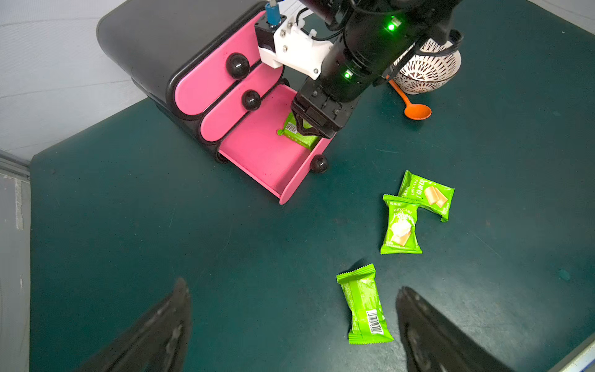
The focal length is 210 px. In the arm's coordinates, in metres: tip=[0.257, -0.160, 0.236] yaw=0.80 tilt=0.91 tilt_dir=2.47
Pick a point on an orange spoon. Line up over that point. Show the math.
Orange spoon: at (418, 111)
Where the gripper would land: (314, 288)
Error right in the picture ≈ 0.200 m
Error up in the picture ≈ 0.271 m
Picture right, in the arm's axes = (cos(yaw), sin(yaw)) = (cos(0.80), sin(0.80)) = (0.697, 0.717)
Picture up, in the arm's axes = (-sin(yaw), cos(yaw)) = (-0.717, 0.697)
Move = error right × picture right + error up × picture up = 0.200 × (0.697, 0.717) + 0.271 × (-0.717, 0.697) = (-0.055, 0.332) m
Target = tip + move = (0.257, -0.160) + (-0.055, 0.332) = (0.202, 0.172) m
Distance to move = √((-0.055)² + 0.332²) = 0.337 m
Lined up already (within 0.02 m)? 0.337 ≥ 0.02, so no
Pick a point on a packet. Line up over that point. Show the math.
Packet: at (368, 331)
Where the gripper would land: (314, 288)
Error right in the picture ≈ 0.064 m
Error up in the picture ≈ -0.043 m
Picture right, in the arm's axes = (cos(yaw), sin(yaw)) = (cos(0.80), sin(0.80)) = (0.697, 0.717)
Picture up, in the arm's axes = (-sin(yaw), cos(yaw)) = (-0.717, 0.697)
Move = error right × picture right + error up × picture up = 0.064 × (0.697, 0.717) + (-0.043) × (-0.717, 0.697) = (0.075, 0.016) m
Target = tip + move = (0.257, -0.160) + (0.075, 0.016) = (0.332, -0.144) m
Distance to move = √(0.075² + 0.016²) = 0.077 m
Lined up already (within 0.02 m)? 0.077 ≥ 0.02, so no
